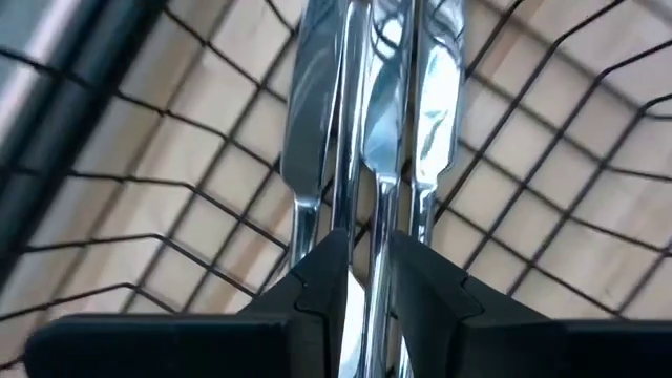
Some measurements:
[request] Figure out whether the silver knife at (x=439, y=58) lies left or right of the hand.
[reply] Right, no doubt.
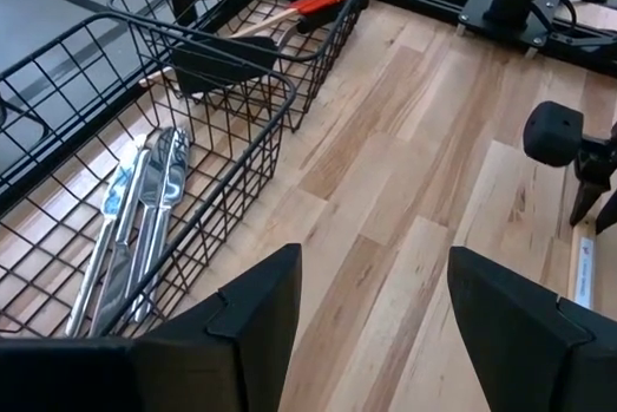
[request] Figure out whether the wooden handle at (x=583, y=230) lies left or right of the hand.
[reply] Right, no doubt.
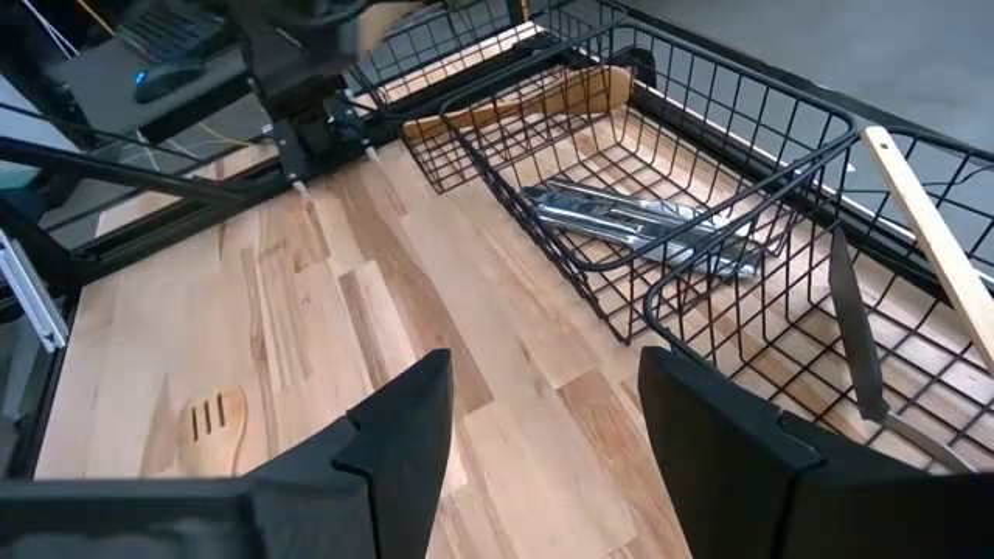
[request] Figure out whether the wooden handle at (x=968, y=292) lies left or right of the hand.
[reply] Right, no doubt.
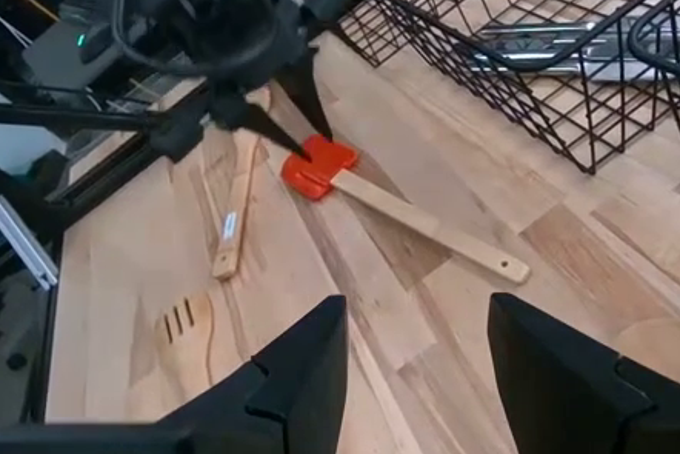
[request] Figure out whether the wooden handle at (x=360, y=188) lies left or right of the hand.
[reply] Left, no doubt.
